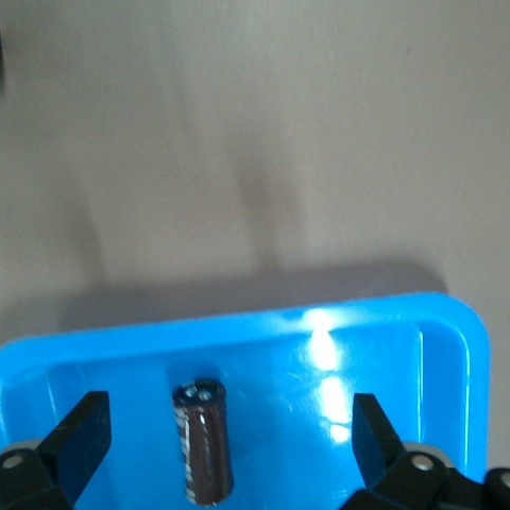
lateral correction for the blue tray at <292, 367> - Right
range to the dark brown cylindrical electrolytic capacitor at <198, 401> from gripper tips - 5.7 cm
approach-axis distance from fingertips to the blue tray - 7.5 cm
